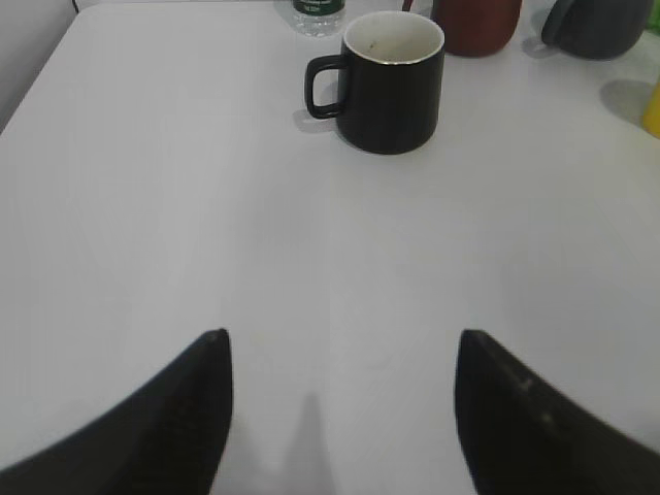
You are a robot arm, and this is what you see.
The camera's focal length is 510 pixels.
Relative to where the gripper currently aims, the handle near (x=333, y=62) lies 0.1 in left and 2.2 in up.
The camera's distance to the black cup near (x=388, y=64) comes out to 14.8 in.
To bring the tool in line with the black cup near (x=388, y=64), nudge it right.
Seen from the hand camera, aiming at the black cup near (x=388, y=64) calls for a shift up.
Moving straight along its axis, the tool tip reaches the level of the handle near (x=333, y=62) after 12.8 in.
